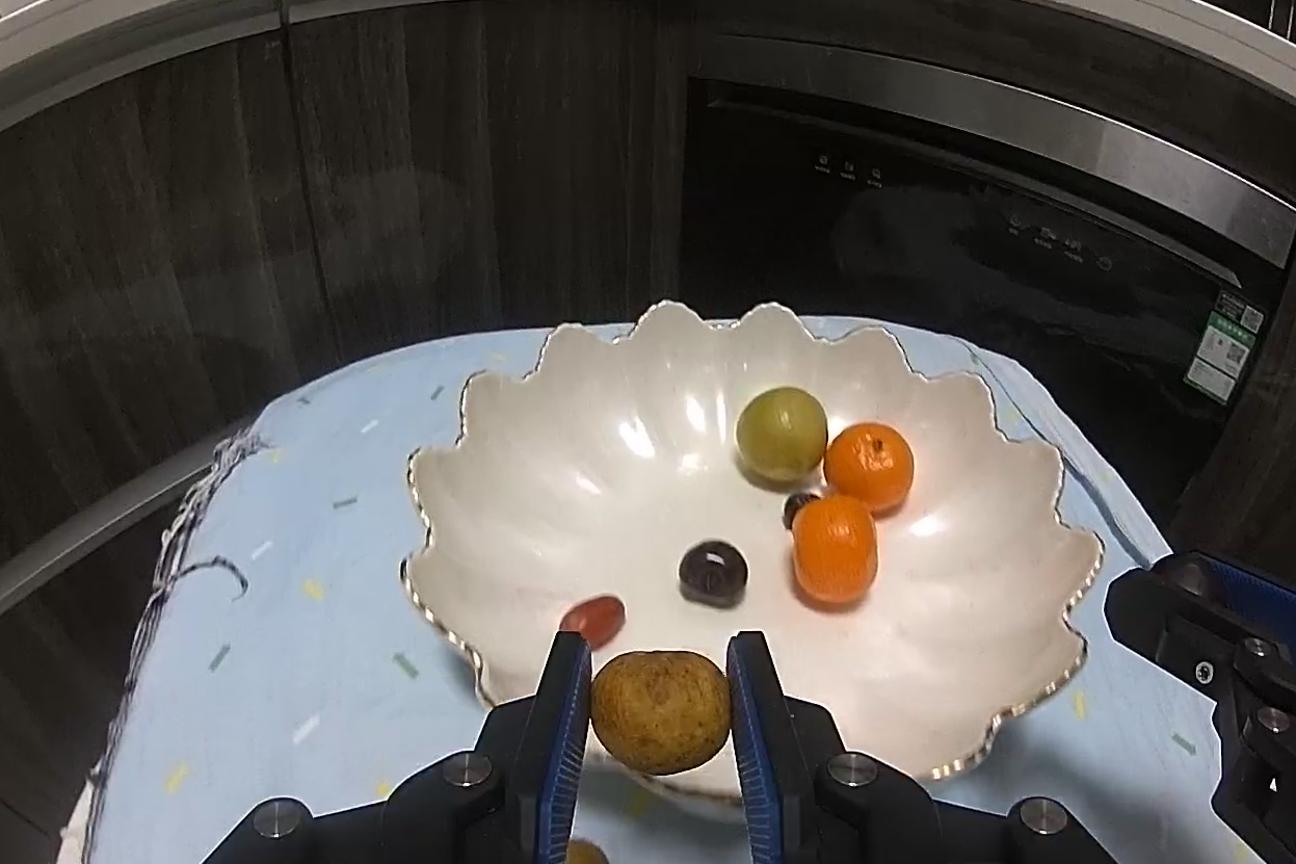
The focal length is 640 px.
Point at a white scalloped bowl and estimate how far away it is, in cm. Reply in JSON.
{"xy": [1008, 446], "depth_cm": 27.9}
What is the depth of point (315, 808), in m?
0.195
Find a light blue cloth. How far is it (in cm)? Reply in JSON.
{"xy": [290, 612], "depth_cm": 26.3}
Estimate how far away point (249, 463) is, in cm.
33.9
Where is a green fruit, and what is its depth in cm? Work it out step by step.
Position in the image: (779, 435)
Opposite edges: (781, 387), (781, 488)
Size in the image = 488 - 387 = 101 px
Real size ~ 5.1 cm
Distance = focal length * real size / size in the image = 640 * 5.1 / 101 = 32.3 cm
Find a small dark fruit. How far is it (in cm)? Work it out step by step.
Position in the image: (713, 573)
Opposite edges: (678, 565), (746, 581)
Size in the image = sqrt((746 - 678)**2 + (581 - 565)**2) = 70 px
Real size ~ 2.9 cm
Distance = focal length * real size / size in the image = 640 * 2.9 / 70 = 26.5 cm
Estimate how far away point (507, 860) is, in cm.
6.3
